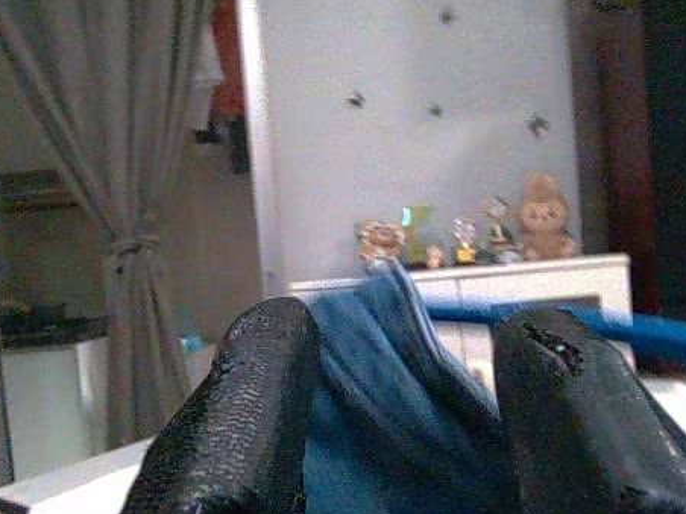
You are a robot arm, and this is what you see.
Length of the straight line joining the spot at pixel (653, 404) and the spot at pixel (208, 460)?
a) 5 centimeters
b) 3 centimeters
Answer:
a)
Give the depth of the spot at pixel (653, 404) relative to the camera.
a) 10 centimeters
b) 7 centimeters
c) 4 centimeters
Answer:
b)
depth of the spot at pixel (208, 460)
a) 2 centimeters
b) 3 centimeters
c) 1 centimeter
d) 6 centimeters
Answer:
d)
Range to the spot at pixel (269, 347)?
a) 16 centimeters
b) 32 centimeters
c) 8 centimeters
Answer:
c)
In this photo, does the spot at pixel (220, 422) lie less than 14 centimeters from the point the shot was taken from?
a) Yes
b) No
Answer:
a)
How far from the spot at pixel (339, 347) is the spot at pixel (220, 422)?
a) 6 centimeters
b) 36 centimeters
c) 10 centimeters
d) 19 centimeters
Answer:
a)
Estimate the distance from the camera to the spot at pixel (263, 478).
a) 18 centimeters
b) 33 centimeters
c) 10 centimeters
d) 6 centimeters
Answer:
d)
